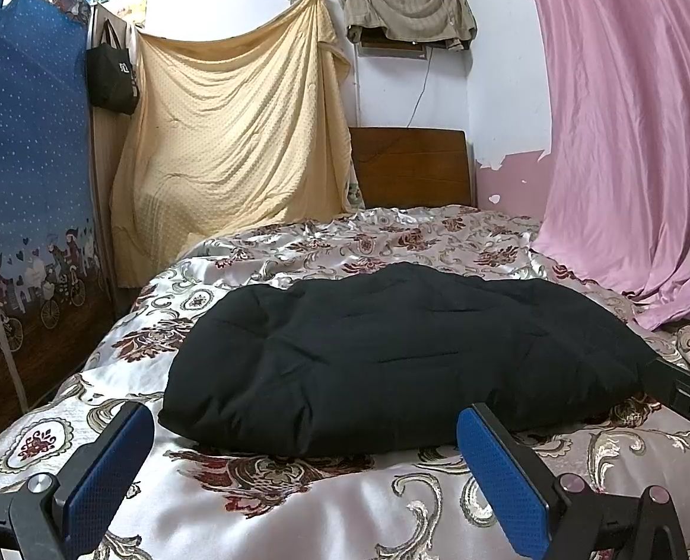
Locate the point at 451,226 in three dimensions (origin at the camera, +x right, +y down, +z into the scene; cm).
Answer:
(42.2, -21.1, 139.0)

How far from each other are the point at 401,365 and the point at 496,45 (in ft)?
6.629

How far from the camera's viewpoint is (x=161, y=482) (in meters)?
0.178

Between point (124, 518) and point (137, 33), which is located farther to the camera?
point (137, 33)

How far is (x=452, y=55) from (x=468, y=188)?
34.65 inches

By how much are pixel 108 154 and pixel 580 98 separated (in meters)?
1.882

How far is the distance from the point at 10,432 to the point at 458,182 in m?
2.232

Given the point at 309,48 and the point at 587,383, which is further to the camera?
the point at 309,48

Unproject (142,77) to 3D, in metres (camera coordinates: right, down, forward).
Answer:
(-0.964, -1.030, 1.406)

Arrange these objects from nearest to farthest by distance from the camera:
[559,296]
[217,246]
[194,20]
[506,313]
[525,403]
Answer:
[525,403] < [506,313] < [559,296] < [217,246] < [194,20]

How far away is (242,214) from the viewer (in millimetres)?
1476

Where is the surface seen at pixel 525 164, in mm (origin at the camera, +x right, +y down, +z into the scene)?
(890, -567, 1567)

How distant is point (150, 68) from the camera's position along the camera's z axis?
146.8 centimetres

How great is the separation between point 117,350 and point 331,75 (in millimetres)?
1882

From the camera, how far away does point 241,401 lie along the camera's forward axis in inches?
10.49

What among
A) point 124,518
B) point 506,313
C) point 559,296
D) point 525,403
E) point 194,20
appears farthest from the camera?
point 194,20

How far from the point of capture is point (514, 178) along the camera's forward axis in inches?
66.68

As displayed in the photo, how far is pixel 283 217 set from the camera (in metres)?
1.500

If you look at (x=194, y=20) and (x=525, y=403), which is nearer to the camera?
(x=525, y=403)

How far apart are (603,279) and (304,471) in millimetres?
855

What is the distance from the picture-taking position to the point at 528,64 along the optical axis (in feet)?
4.410

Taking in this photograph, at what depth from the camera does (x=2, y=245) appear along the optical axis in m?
0.621

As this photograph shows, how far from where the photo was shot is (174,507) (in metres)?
0.157
